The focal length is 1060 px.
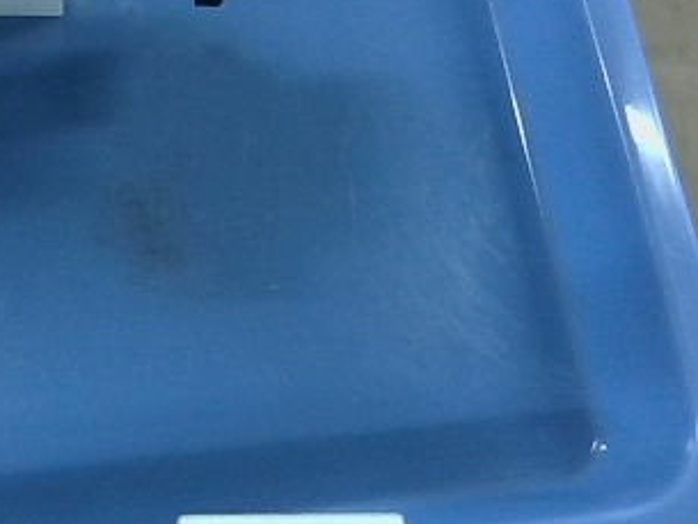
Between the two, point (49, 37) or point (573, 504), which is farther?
point (49, 37)

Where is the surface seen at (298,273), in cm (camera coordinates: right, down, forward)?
(-1.4, 0.3, 28.5)

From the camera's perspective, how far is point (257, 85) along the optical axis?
301 mm

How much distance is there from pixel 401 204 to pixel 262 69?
55 mm

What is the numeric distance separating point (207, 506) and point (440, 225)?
101 mm

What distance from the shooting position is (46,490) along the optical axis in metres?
0.25

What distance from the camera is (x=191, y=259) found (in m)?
0.28

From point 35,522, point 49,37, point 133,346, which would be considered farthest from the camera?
point 49,37

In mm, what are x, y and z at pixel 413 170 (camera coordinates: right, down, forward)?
(18, -26, 304)

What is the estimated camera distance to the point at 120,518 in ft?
0.83

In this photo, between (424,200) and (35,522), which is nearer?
(35,522)

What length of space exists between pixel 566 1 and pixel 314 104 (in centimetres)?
7.4

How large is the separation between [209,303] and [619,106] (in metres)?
0.12

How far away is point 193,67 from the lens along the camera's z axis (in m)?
0.30

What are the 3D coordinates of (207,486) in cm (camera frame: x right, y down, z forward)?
(-3.5, 5.5, 26.1)

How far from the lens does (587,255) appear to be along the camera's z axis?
29.2cm

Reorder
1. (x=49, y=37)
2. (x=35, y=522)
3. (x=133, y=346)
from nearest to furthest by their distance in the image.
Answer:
(x=35, y=522), (x=133, y=346), (x=49, y=37)

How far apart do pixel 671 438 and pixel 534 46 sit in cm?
11.5

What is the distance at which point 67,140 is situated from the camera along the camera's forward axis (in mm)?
281

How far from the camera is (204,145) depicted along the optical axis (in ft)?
0.95

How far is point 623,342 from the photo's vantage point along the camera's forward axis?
282 mm

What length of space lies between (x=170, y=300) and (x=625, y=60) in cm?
13.5
